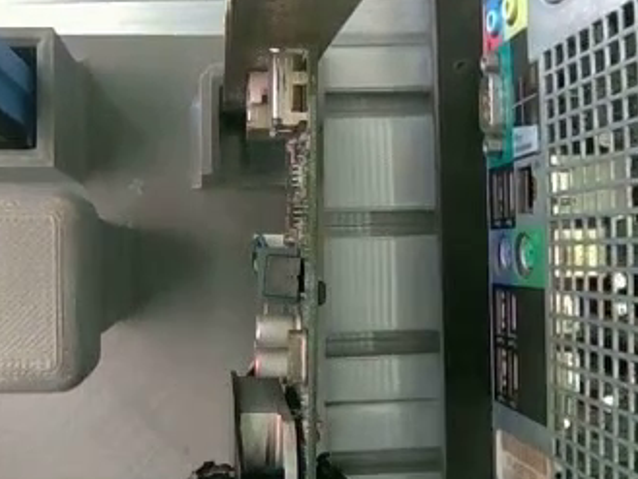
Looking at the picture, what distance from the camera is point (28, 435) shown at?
235 mm

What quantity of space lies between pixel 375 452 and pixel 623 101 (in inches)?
5.52

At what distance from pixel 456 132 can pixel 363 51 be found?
0.043 meters

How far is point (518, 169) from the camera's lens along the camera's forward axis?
0.731 ft

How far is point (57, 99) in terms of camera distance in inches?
8.02

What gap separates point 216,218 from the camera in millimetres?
245

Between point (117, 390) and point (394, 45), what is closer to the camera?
point (117, 390)

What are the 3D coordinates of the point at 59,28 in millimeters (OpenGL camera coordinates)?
(-86, 70, -246)

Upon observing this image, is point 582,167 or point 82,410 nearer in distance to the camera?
point 582,167

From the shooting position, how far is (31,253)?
0.101m

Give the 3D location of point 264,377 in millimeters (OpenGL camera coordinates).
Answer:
(-11, -29, -157)

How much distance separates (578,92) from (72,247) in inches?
5.20

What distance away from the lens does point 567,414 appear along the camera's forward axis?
0.645ft

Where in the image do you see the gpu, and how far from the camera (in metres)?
[287,280], 0.150 metres

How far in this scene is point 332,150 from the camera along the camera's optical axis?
257mm

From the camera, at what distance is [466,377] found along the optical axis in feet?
0.798

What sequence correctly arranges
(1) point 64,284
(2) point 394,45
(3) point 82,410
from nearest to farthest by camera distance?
1. (1) point 64,284
2. (3) point 82,410
3. (2) point 394,45

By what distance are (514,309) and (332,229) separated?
0.064 m
